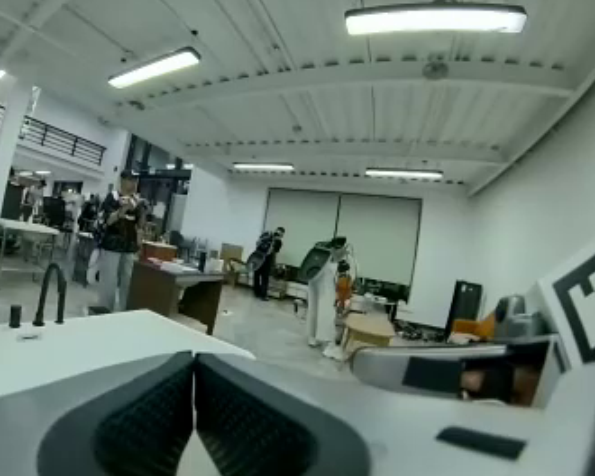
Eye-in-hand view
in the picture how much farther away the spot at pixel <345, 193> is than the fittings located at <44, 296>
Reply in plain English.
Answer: I'd say 16.7 feet.
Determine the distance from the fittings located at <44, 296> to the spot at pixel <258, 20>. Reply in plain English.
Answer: Best guess: 8.3 feet.
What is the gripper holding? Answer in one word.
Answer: Nothing
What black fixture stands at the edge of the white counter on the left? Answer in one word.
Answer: Faucet
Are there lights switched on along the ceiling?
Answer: Yes, several ceiling lights are on.
